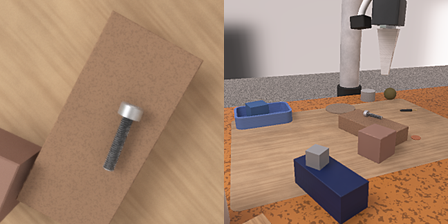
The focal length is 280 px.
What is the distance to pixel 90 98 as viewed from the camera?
0.621 feet

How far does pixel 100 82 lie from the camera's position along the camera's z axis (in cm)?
18.8

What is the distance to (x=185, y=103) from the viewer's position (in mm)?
217

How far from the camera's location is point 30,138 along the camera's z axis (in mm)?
229

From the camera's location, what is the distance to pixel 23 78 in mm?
225

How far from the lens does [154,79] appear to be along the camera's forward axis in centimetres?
18.5

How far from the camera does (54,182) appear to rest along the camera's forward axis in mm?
197
